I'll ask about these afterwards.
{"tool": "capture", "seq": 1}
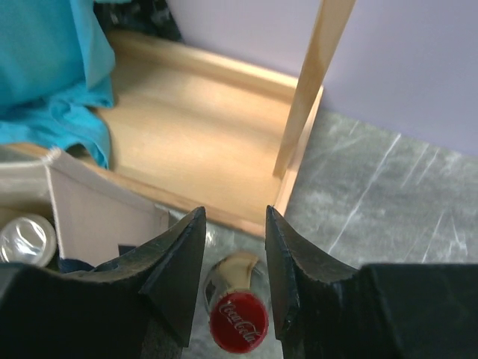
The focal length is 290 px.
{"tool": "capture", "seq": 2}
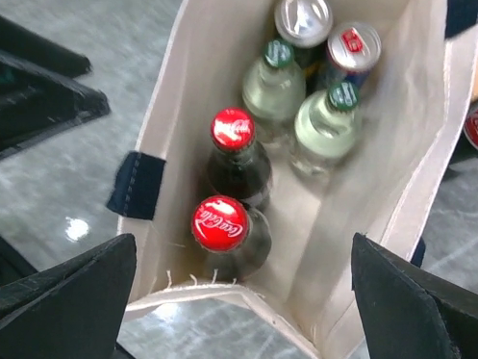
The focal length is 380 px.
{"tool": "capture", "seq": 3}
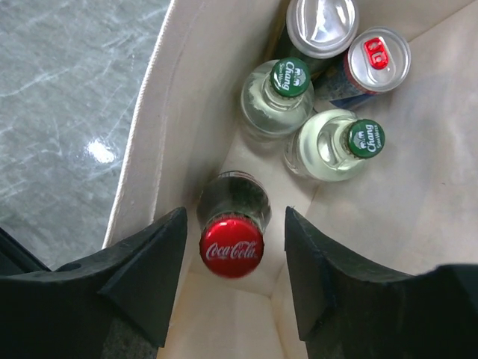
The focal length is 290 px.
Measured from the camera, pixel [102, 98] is 35.8 centimeters away.
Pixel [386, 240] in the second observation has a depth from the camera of 21.9 centimeters.
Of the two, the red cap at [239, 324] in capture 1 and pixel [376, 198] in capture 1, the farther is pixel [376, 198] in capture 1.
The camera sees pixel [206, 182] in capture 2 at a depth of 32.3 centimeters.
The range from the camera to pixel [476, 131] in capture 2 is 33.5 centimeters.
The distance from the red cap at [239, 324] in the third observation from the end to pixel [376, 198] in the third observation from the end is 37.3 centimeters.
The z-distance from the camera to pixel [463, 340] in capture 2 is 6.4 centimeters.
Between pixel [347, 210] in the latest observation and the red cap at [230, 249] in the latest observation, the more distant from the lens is pixel [347, 210] in the latest observation.
